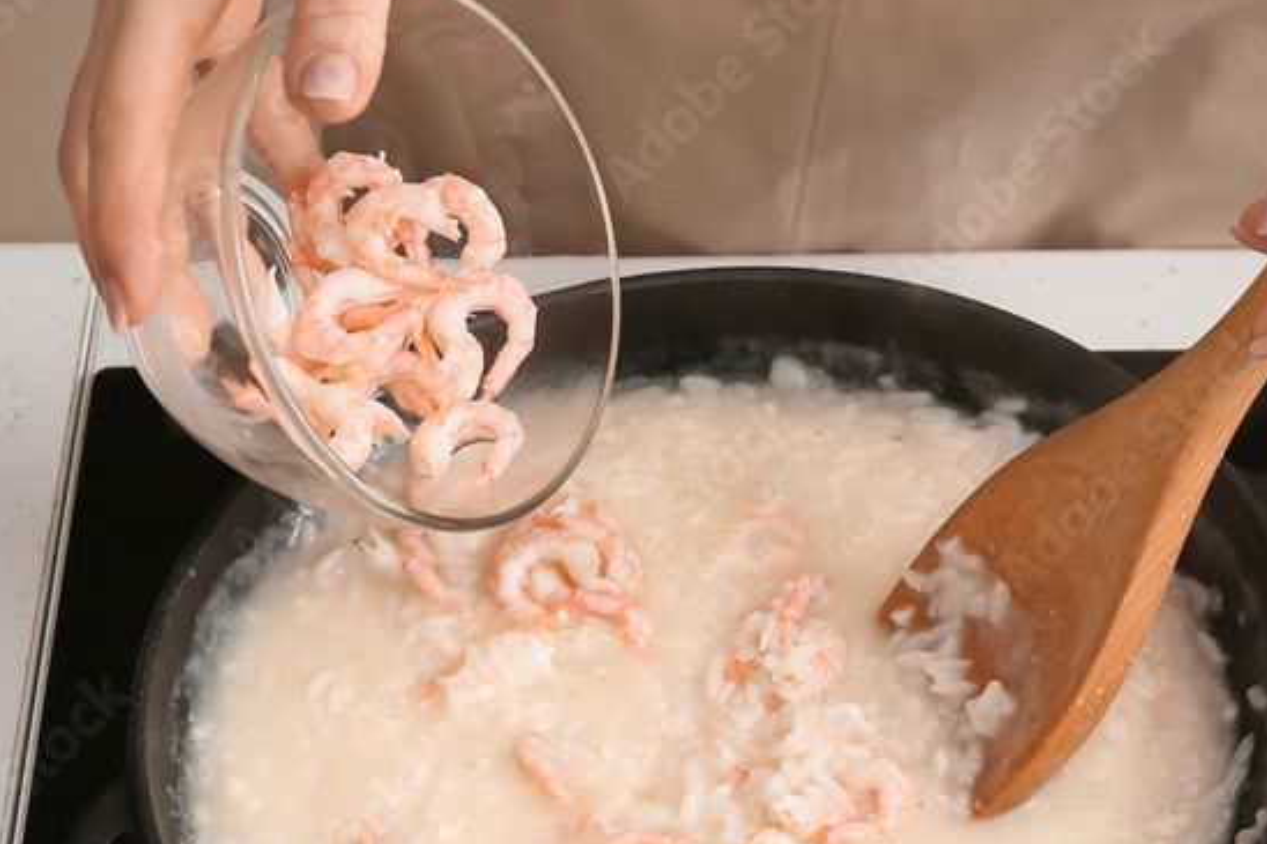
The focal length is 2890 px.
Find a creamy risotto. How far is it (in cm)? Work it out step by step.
Position in the image: (687, 796)
Edges: (188, 778), (1224, 824)
Span in pixels = √((1224 - 188)² + (824 - 778)²) = 1037 px
True span ≈ 24.5 cm
Depth = focal length × true span / span in pixels = 2890 × 24.5 / 1037 = 68.3 cm
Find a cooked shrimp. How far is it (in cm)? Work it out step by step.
Position in the image: (572, 569)
Edges: (505, 542), (648, 613)
Span in pixels = √((648 - 505)² + (613 - 542)²) = 160 px
True span ≈ 4.0 cm
Depth = focal length × true span / span in pixels = 2890 × 4.0 / 160 = 72.2 cm
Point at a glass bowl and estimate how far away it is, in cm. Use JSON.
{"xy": [257, 283], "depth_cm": 60.4}
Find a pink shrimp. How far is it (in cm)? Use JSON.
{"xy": [590, 819], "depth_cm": 67.9}
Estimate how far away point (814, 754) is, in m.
0.68
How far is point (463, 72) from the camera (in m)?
0.62
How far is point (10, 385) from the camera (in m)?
0.77
